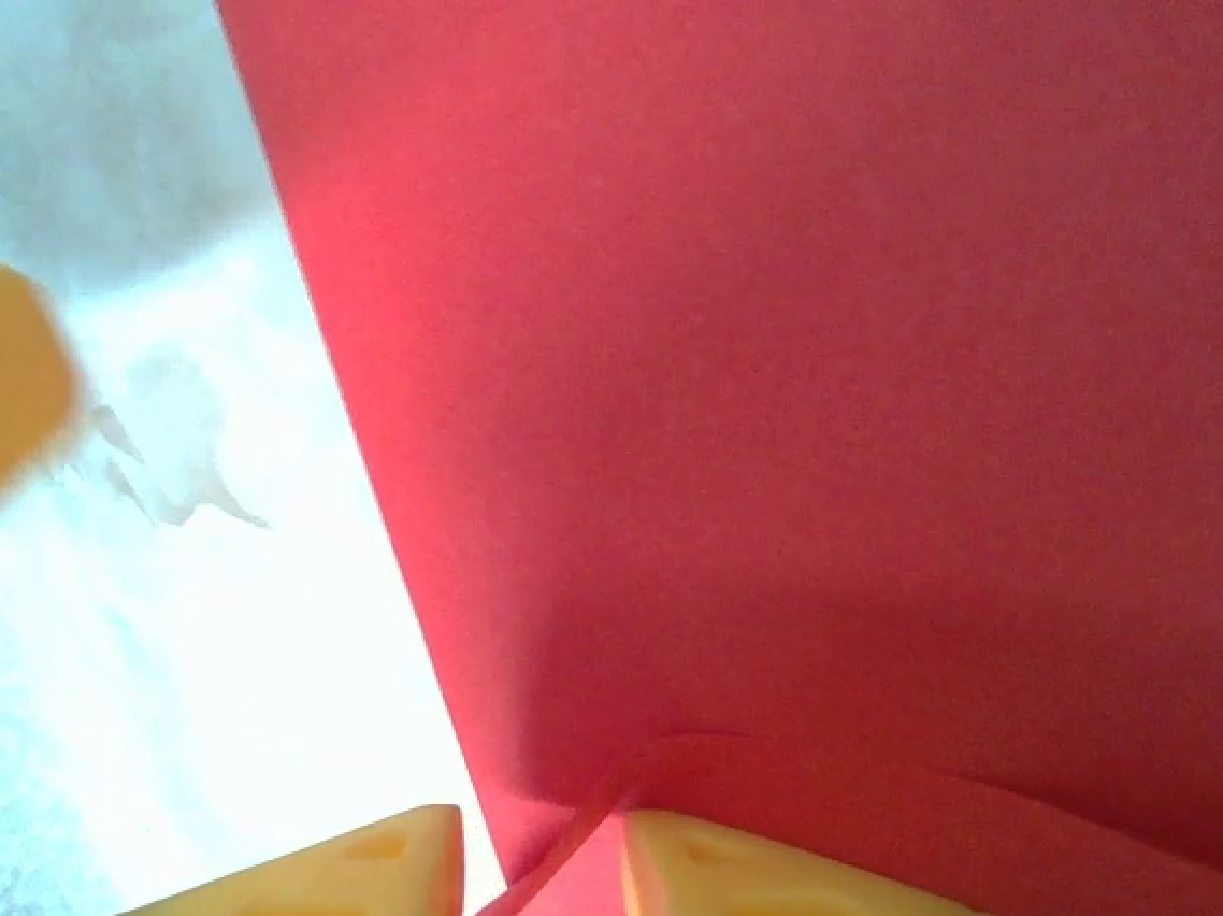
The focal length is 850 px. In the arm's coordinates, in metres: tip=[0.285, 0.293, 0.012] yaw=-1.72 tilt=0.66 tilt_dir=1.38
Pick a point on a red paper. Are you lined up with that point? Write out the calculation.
Red paper: at (783, 342)
Going straight down, the gripper lands at: (553, 844)
Offset right in the image ≈ 0.019 m
Offset up in the image ≈ 0.056 m
Image right, in the arm's axes = (cos(yaw), sin(yaw)) = (cos(-1.72), sin(-1.72)) = (-0.149, -0.989)
Image up, in the arm's axes = (-sin(yaw), cos(yaw)) = (0.989, -0.149)
Move = offset right × image right + offset up × image up = 0.019 × (-0.149, -0.989) + 0.056 × (0.989, -0.149) = (0.053, -0.027) m
Goal = tip + move = (0.285, 0.293) + (0.053, -0.027) = (0.338, 0.266) m
Length of the move = √(0.053² + (-0.027)²) = 0.059 m
Lined up (within 0.02 m)? 0.059 ≥ 0.02, so no
